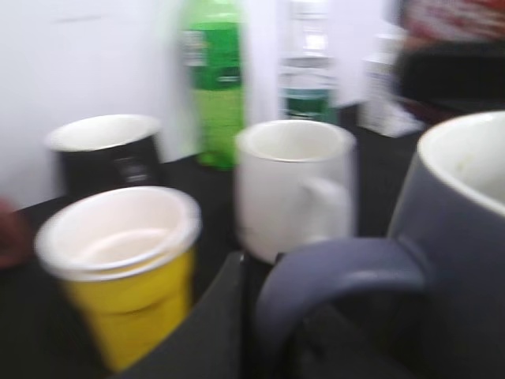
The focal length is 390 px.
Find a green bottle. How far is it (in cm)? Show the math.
Position in the image: (214, 78)
Opposite edges: (192, 86), (242, 84)
Size in the image = sqrt((242 - 192)^2 + (86 - 84)^2) = 50 px
Actual size: about 5.2 cm
Distance from the camera = focal length * actual size / size in the image = 390 * 5.2 / 50 = 40.6 cm
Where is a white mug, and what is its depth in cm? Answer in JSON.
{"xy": [297, 185], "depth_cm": 25.7}
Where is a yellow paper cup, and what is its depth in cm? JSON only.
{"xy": [126, 268], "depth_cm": 17.3}
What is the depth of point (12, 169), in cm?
37.5
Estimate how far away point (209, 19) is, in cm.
37.7
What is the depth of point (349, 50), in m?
0.610
